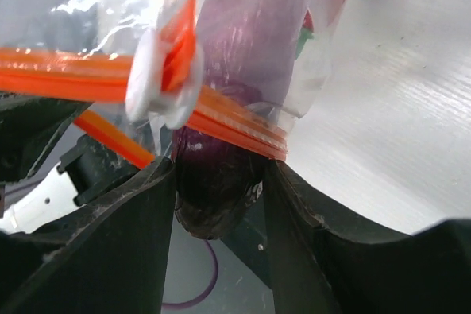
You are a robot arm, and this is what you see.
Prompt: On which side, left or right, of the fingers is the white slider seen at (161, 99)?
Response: left

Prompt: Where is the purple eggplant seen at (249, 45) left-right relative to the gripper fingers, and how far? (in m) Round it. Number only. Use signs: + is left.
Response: -0.01

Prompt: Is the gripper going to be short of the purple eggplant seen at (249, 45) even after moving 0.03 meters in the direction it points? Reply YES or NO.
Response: NO.

